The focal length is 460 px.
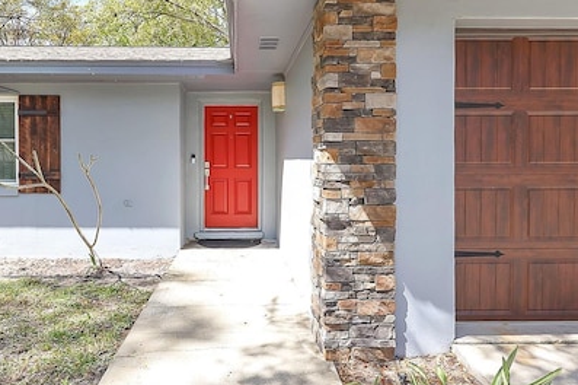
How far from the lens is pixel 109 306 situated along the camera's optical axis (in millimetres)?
3955

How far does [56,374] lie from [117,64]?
3.43 metres

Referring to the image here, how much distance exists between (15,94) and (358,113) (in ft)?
15.5

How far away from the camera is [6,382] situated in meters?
2.62

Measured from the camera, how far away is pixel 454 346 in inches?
119

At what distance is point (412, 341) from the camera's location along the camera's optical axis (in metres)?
3.02

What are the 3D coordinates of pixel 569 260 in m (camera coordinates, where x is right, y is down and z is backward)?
(1.91, 0.46, -3.36)

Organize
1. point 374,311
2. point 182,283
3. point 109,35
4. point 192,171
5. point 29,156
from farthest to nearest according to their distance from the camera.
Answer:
1. point 109,35
2. point 192,171
3. point 29,156
4. point 182,283
5. point 374,311

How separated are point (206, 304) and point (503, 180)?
8.22ft

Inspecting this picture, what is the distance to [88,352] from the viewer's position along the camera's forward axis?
9.96ft

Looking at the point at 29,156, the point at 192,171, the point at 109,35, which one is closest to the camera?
the point at 29,156

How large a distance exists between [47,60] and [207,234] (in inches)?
126

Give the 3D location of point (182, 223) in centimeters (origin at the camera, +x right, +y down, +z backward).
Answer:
(-143, 42, -613)

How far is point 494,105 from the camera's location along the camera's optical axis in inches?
127

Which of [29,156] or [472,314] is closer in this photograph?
[472,314]

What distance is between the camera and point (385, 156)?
2894mm

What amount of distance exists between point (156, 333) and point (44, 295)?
5.35ft

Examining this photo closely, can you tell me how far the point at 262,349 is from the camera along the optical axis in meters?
3.10

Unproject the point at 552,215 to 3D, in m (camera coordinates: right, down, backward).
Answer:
(1.79, 0.15, -3.34)

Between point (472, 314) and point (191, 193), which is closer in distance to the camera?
point (472, 314)

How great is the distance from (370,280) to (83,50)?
5.15 meters

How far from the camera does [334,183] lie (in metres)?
2.86

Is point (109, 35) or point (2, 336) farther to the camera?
point (109, 35)
